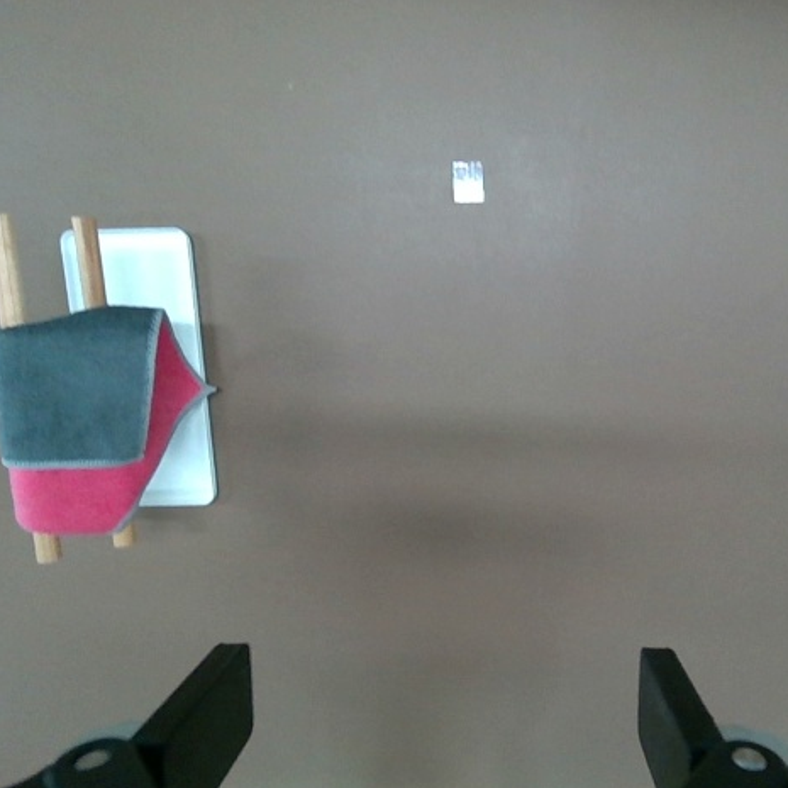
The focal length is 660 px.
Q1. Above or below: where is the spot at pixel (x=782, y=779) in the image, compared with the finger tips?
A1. The spot at pixel (x=782, y=779) appears below the finger tips in the image.

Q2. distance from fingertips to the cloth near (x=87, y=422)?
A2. The gap is 0.397 m.

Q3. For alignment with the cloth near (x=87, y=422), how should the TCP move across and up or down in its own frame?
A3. Shift 0.269 m left and 0.028 m up.

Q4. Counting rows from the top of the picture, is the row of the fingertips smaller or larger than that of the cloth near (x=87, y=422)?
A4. The row number is larger for the fingertips.

